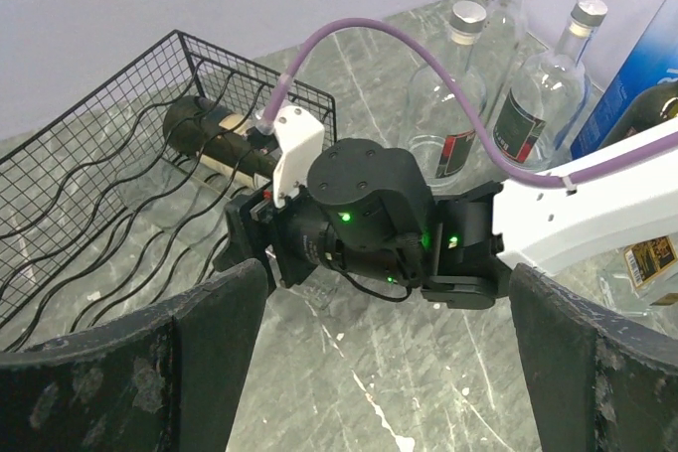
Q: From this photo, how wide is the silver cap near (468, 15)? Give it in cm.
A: about 3.0 cm
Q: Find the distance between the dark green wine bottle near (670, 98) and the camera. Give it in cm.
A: about 40.6 cm
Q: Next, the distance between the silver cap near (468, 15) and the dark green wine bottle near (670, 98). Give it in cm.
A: about 20.9 cm
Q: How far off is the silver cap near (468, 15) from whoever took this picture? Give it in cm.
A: about 39.7 cm
